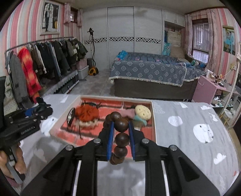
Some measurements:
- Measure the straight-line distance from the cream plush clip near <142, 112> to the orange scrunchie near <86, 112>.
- 189 mm
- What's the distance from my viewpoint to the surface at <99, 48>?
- 3039 mm
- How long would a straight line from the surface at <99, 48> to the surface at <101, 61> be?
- 511 mm
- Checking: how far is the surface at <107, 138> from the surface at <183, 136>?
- 286 mm
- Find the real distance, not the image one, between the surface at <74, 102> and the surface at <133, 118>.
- 269 mm
